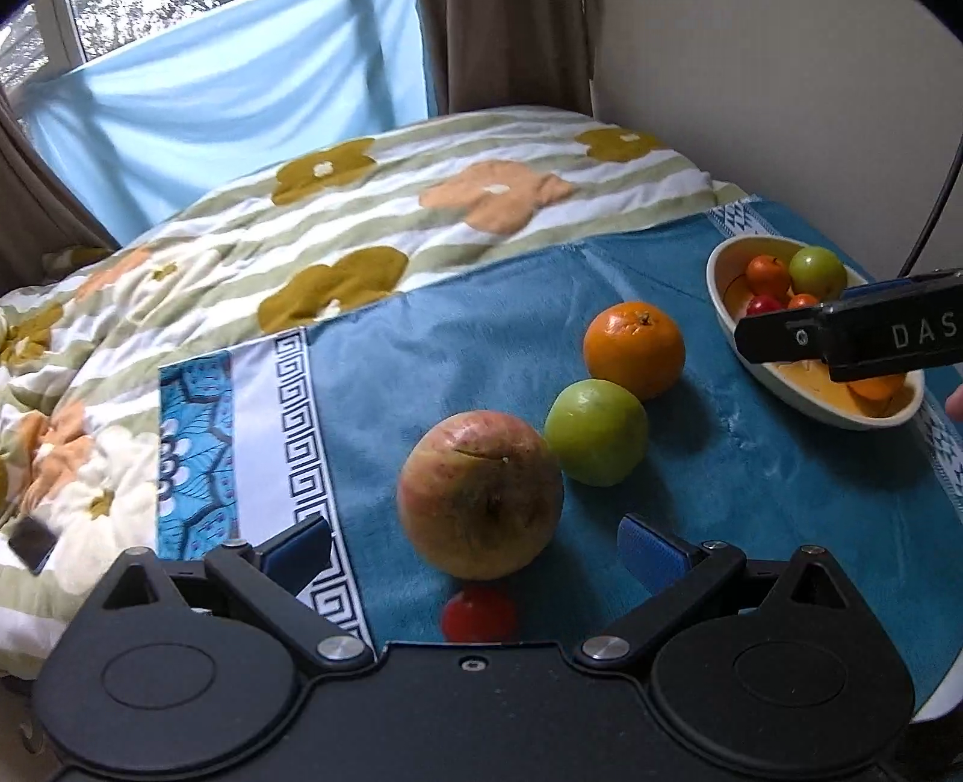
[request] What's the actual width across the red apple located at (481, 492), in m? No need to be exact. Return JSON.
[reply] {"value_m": 0.07}
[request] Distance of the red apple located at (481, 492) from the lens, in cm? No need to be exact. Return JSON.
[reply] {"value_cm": 17}
